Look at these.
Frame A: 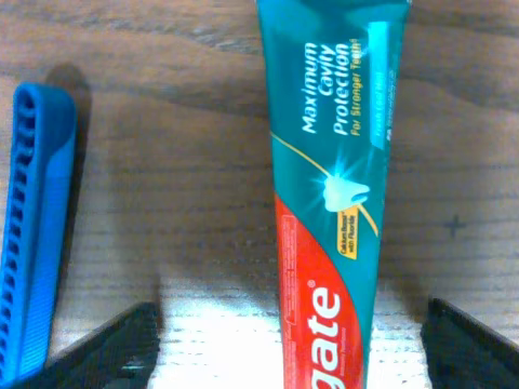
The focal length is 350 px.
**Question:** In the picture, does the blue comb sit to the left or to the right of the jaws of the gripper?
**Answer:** left

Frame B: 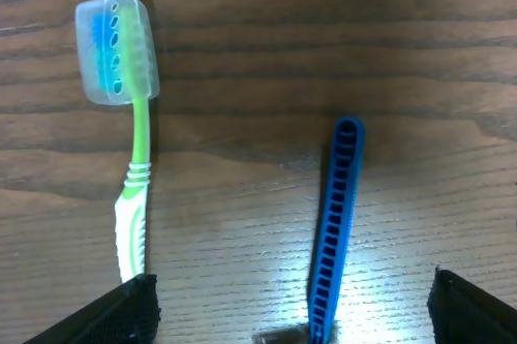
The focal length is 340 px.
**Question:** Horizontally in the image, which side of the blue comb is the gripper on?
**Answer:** left

